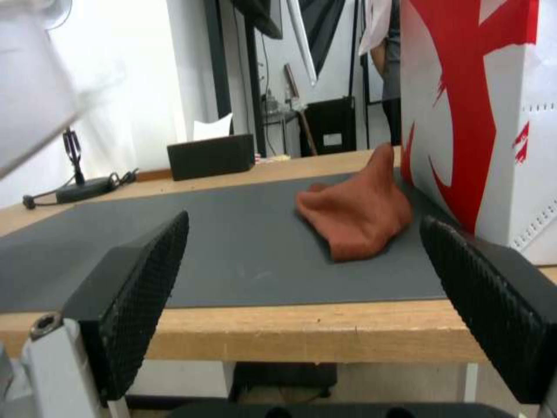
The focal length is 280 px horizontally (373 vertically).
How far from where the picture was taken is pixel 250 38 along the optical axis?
127.3 centimetres

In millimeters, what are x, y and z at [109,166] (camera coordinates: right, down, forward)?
(-587, -112, 986)

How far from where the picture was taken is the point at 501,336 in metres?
0.080

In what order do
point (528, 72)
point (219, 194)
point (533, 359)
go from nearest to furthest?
point (533, 359)
point (528, 72)
point (219, 194)

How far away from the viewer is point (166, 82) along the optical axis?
2.924ft

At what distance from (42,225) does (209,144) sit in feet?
1.302

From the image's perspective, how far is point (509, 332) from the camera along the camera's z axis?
7.7 centimetres

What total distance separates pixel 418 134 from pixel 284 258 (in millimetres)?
224

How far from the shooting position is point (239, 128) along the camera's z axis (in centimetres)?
119.0

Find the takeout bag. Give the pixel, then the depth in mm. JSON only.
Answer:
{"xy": [481, 116], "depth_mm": 246}

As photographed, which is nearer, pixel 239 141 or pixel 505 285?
pixel 505 285

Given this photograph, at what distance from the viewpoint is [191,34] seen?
95.8 cm

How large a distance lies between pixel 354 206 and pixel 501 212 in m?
0.128

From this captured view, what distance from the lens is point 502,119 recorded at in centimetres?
22.4

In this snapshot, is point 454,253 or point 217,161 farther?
point 217,161

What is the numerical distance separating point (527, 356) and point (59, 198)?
38.31 inches

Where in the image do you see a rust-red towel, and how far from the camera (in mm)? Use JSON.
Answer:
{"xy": [360, 217], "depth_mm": 303}

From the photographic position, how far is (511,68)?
21.3 cm

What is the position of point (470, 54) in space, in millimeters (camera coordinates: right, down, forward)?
(172, -104, 251)
